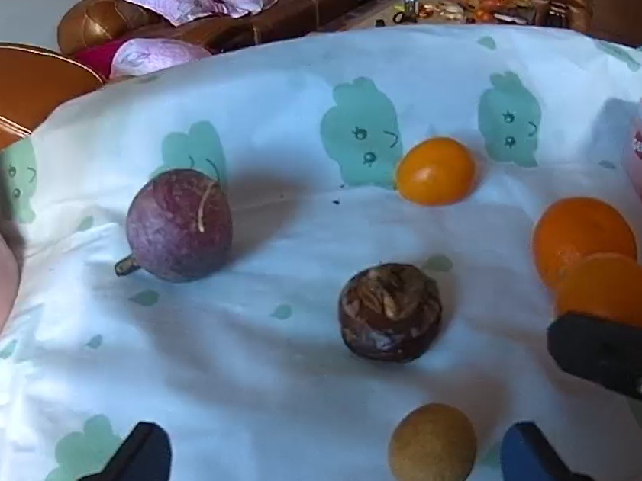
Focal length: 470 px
Which vertical edge of the picture, left or right, is nearest to the small tan round fruit seen at (430, 453)?
A. right
B. left
A. right
If you spun the picture half a turn, which of the small tan round fruit seen at (430, 453) or the dark wrinkled fruit seen at (392, 302) would sit higher in the frame?
A. the small tan round fruit
B. the dark wrinkled fruit
A. the small tan round fruit
